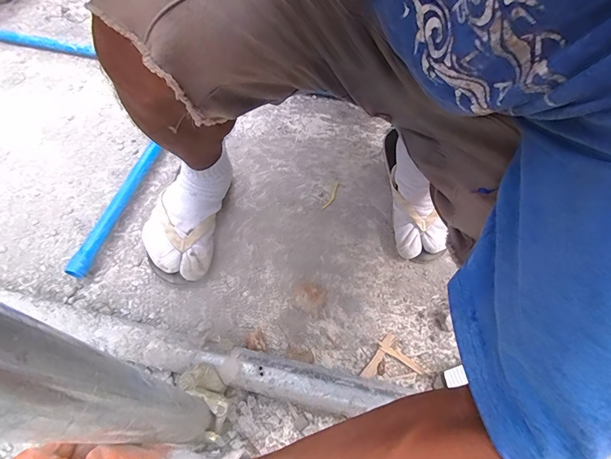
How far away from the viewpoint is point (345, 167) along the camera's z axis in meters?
0.690

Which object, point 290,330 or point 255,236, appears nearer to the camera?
point 290,330

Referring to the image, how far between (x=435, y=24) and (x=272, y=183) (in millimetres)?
475

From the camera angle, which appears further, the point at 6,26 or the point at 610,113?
the point at 6,26

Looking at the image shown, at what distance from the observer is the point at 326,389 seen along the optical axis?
1.382ft

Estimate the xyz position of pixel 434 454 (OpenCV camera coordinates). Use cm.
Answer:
(7.5, 13.1, 20.3)

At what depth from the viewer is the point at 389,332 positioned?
52.0cm

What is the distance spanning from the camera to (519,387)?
0.187m

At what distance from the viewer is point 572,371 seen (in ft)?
0.521

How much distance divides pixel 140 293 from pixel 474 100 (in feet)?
1.690

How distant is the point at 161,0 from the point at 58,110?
2.330 ft

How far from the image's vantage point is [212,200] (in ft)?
1.823

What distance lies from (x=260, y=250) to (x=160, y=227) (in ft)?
0.528

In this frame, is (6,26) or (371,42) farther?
(6,26)

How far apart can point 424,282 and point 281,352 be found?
0.837 ft

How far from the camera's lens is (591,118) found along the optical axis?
155 millimetres

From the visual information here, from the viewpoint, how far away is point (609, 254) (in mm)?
145

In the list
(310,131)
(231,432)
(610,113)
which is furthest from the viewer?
(310,131)

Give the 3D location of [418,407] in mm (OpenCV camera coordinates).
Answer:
(77, 122, 239)

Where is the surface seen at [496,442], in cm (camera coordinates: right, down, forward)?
(10.8, 12.0, 19.6)

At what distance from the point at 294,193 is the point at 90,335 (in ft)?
1.262

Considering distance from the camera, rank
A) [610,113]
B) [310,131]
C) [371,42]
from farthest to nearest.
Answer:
[310,131] > [371,42] > [610,113]

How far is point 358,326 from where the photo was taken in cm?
52.3
